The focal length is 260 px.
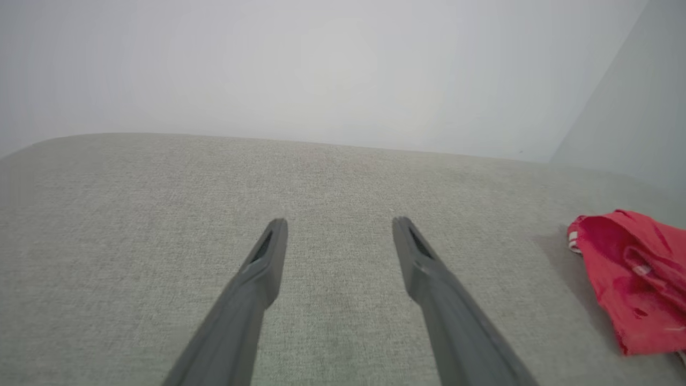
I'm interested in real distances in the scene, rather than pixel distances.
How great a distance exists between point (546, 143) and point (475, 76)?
0.314 metres

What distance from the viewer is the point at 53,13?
1.256 ft

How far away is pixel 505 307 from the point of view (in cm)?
18.4

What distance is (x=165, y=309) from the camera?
0.156 m

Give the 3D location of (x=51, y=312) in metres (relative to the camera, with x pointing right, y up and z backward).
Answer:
(-0.172, -0.078, -0.146)

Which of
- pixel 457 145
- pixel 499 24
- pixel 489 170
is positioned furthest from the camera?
pixel 457 145

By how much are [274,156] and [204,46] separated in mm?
273

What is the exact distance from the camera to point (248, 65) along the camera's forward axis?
1.551 feet

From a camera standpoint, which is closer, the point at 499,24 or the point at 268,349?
the point at 268,349

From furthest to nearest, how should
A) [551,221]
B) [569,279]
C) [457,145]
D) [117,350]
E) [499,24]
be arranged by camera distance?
[457,145]
[499,24]
[551,221]
[569,279]
[117,350]

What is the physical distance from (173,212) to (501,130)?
0.687 meters

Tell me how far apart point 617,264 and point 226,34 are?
1.864ft

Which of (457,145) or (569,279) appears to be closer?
(569,279)

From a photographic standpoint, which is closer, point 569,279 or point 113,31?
point 569,279

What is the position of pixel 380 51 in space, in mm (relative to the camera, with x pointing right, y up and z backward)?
(71, 242, -493)

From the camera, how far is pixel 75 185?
0.808 feet

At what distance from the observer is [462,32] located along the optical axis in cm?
49.5

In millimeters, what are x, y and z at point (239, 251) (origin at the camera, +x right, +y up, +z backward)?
(-76, -52, -196)

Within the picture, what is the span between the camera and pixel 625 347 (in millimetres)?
164

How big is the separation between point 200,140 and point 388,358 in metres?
0.337

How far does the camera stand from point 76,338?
13.7 centimetres

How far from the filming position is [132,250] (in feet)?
0.617

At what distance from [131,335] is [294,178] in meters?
0.181
